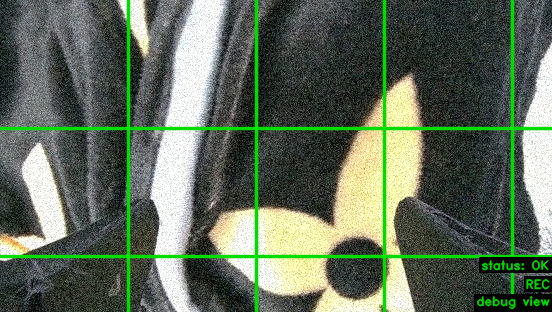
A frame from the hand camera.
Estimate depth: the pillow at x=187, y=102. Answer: 0.210 m.
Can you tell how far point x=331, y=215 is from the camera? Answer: Approximately 0.211 m.
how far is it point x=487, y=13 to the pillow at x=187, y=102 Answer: ~0.147 m
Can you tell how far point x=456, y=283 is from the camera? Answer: Its depth is about 0.097 m.
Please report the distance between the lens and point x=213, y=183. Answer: I'd say 0.210 m.
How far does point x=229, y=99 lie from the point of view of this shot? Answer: Looks like 0.202 m.
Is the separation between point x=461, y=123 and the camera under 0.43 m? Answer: Yes
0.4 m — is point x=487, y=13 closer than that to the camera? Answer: Yes
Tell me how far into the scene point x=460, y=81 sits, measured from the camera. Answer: About 0.194 m from the camera.
